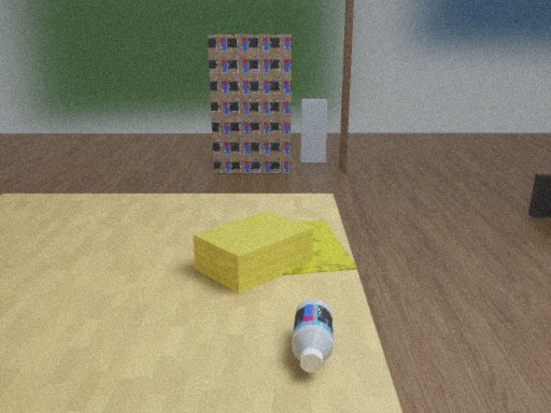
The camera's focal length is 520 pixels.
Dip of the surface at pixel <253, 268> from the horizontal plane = 90 deg
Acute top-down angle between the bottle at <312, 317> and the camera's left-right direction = 84 deg
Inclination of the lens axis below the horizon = 20 deg
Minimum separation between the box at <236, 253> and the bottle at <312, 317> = 14.6cm
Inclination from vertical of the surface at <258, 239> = 90 deg
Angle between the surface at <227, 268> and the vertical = 0 deg
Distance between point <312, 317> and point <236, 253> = 21.7cm
